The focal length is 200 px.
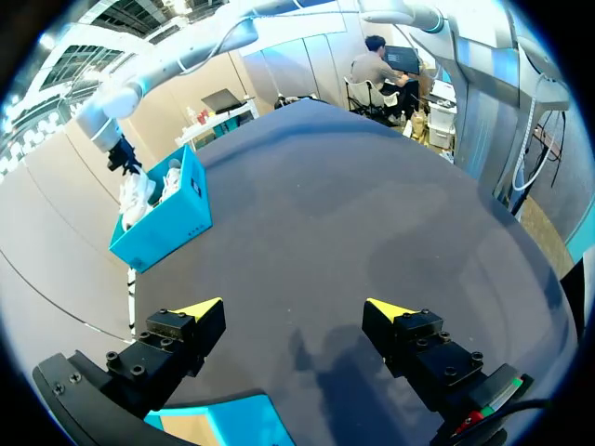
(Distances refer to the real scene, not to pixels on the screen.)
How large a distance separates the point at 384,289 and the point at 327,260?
4.42 inches

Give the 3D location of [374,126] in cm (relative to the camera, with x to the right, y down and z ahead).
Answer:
(27.4, -35.2, 58.2)

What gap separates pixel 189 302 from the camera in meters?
0.361

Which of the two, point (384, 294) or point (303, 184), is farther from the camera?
point (303, 184)

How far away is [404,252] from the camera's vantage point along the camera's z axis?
30.7cm

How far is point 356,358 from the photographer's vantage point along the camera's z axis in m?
0.230

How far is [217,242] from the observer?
0.442 meters

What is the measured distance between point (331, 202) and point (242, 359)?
35.8 cm

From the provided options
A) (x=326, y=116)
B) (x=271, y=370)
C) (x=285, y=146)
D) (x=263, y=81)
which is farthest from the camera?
(x=263, y=81)

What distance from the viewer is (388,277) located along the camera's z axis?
292 mm

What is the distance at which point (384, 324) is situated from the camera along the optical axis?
81 mm

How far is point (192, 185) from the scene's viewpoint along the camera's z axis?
48.1 cm

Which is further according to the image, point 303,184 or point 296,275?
point 303,184

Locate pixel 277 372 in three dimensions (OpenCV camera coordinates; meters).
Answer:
(-0.028, 0.223, 0.244)

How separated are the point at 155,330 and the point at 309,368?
256 mm

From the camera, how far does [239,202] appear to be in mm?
510

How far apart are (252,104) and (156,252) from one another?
1.568 m

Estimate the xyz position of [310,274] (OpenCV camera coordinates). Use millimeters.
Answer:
(27, 81, 334)

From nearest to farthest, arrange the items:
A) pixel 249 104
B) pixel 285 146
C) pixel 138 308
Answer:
pixel 138 308 < pixel 285 146 < pixel 249 104

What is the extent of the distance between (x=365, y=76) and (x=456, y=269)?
6.959ft

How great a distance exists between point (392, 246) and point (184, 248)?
1.612 ft

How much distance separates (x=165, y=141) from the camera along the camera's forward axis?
77.87 inches

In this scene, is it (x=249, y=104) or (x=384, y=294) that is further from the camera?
(x=249, y=104)
